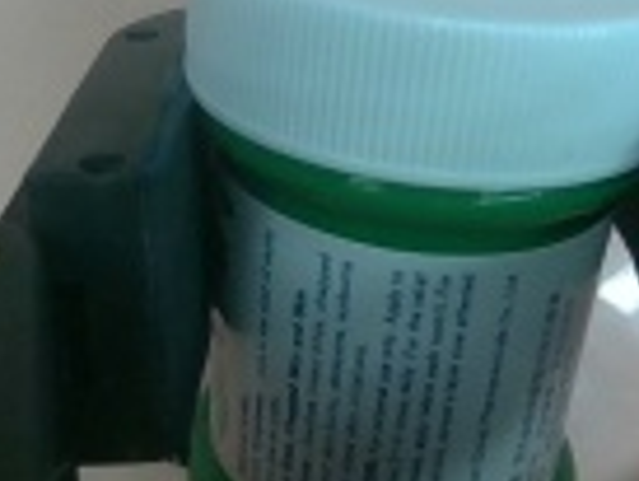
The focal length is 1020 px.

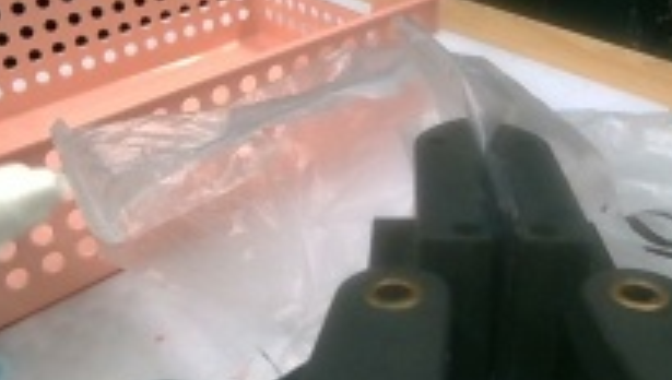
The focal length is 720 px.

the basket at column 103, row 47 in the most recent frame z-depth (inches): 19.6
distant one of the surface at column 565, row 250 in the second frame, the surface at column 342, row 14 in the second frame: surface at column 342, row 14 in the second frame
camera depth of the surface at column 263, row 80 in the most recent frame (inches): 13.6
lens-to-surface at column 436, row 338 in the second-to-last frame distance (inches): 3.4
